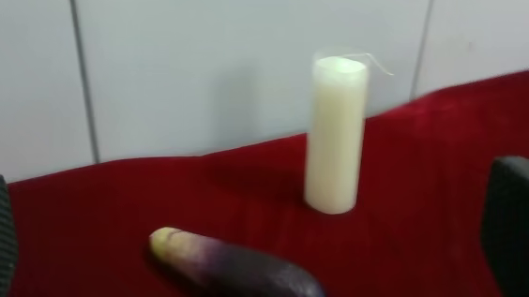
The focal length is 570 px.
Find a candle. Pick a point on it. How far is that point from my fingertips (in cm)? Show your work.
Where the fingertips would meet: pixel (249, 206), depth ≈ 12.0 cm
Candle: pixel (340, 77), depth ≈ 47.3 cm
Ahead = object depth - fingertip depth = 47.3 - 12.0 = 35.3 cm
Right of the fingertips ≈ 8.6 cm
Down from the fingertips ≈ -2.5 cm
Straight-line distance = sqrt(ahead^2 + right^2 + down^2) = sqrt(35.3^2 + 8.6^2 + (-2.5)^2) = 36.4 cm
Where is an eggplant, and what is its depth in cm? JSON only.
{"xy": [227, 269], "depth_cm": 43.7}
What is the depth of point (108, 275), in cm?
47.1
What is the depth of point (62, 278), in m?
0.467
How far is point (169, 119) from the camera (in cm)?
60.3
